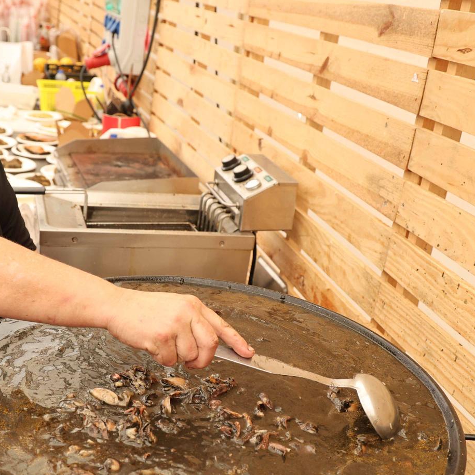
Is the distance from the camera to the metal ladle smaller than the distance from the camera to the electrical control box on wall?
Yep
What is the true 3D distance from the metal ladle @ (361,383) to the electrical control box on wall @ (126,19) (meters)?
2.26
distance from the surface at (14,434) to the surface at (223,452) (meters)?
0.27
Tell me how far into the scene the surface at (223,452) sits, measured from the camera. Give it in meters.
1.11
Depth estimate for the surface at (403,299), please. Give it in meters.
1.48
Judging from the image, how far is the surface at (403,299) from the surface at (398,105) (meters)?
0.34
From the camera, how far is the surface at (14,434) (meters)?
1.12
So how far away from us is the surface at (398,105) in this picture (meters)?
1.51
